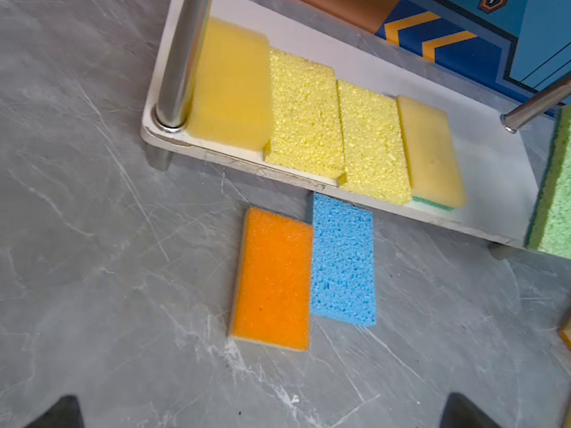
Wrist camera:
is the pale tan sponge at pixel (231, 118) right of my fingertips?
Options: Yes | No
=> No
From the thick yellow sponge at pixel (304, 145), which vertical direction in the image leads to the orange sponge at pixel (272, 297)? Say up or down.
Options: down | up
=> down
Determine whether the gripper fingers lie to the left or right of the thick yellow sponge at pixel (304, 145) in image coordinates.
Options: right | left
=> left
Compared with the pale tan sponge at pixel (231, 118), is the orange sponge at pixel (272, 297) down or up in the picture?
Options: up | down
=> down
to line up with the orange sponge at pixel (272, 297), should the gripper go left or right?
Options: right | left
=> right
